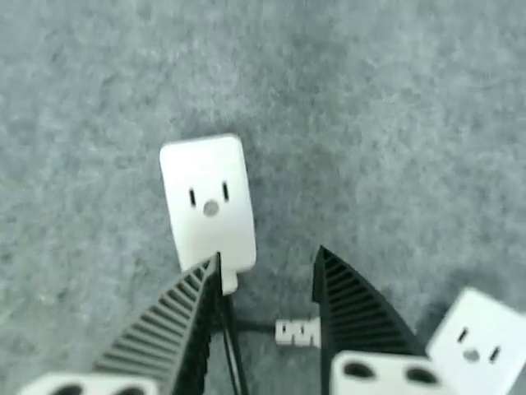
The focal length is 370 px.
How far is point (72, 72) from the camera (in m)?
0.149
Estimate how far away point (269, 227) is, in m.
0.158
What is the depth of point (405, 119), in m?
0.176
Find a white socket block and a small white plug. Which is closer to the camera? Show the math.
White socket block: pixel (208, 202), depth ≈ 13.1 cm
Small white plug: pixel (297, 332), depth ≈ 15.1 cm
Compare the depths: 13.1 < 15.1
Closer: white socket block
